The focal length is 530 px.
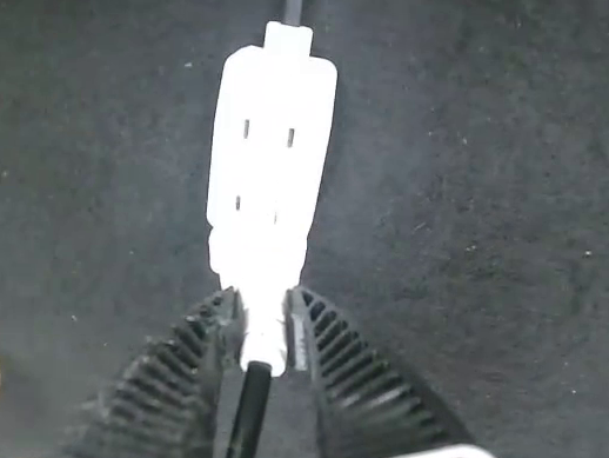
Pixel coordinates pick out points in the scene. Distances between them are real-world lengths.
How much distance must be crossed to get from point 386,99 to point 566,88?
0.155ft

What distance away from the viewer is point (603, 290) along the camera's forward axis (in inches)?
6.87

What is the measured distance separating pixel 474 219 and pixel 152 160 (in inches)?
3.93

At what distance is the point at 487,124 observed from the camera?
15.1 centimetres

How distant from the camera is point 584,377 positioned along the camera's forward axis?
193mm

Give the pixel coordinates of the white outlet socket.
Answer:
(269,158)

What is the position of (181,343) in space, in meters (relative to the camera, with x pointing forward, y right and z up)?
(0.106, -0.025, -0.023)

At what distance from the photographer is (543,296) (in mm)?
177

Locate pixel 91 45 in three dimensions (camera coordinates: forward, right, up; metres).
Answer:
(0.146, -0.058, 0.050)

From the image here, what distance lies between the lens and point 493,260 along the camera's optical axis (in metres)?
0.17

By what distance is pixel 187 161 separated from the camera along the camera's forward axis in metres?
0.16

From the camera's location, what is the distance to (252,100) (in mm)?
132

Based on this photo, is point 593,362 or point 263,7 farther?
point 593,362

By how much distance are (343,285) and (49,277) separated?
0.333ft

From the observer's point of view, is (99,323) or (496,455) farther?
(496,455)

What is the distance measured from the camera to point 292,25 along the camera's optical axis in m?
0.14

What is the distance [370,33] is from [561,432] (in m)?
0.17

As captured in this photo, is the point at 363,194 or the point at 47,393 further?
the point at 47,393

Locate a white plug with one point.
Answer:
[262, 340]
